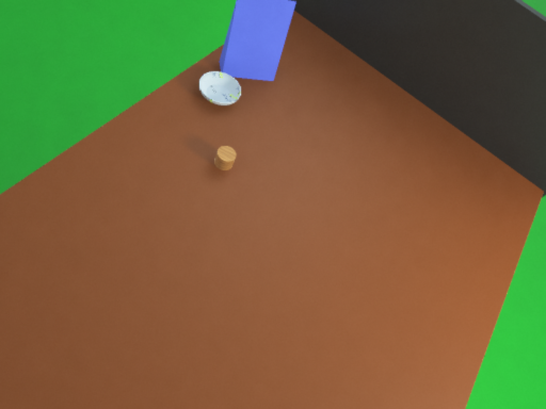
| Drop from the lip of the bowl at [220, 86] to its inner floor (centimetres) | 2.1 |
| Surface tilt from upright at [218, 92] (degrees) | 90 |
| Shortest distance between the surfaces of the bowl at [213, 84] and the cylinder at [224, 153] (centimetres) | 12.6 |
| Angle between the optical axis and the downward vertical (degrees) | 37 |
